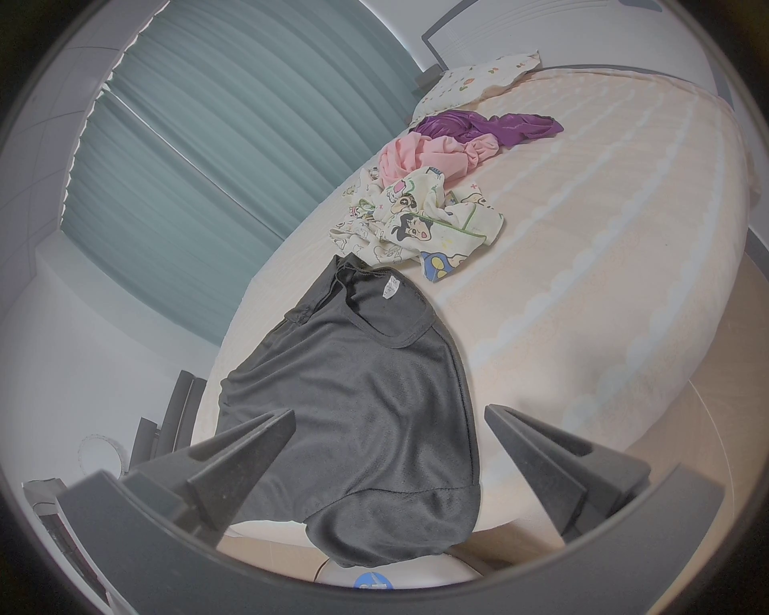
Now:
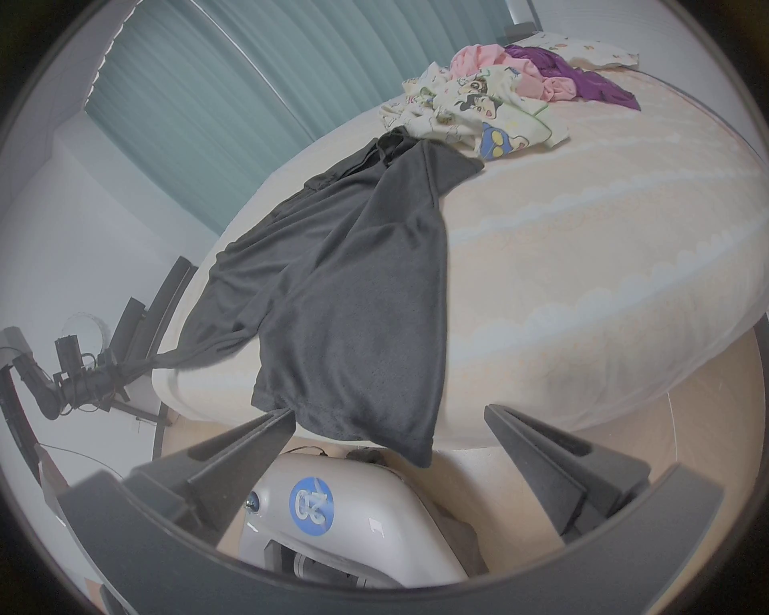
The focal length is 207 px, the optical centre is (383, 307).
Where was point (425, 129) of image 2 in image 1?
[373, 260]
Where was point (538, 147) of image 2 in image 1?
[478, 251]
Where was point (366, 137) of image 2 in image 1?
[327, 246]
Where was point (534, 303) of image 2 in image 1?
[491, 451]
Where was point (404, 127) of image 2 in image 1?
[354, 256]
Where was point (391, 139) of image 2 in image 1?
[346, 270]
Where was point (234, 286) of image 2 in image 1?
hidden
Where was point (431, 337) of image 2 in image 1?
[420, 491]
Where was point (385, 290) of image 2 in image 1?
[379, 454]
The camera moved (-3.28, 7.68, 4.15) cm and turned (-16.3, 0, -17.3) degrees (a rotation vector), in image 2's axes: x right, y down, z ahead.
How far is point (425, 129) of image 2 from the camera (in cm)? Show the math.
Match in image 1: (373, 260)
Lens distortion: too large to triangulate
Depth by eye ~ 19.2 cm
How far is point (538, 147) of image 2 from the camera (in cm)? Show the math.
Match in image 1: (478, 251)
Lens distortion: too large to triangulate
Depth by eye ~ 14.5 cm
